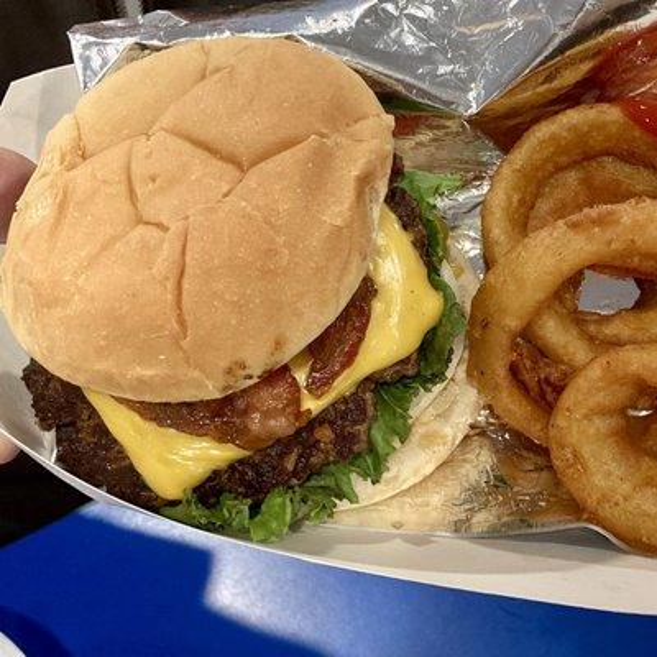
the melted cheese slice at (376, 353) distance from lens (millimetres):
375
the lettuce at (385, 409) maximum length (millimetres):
120
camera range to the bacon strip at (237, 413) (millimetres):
364
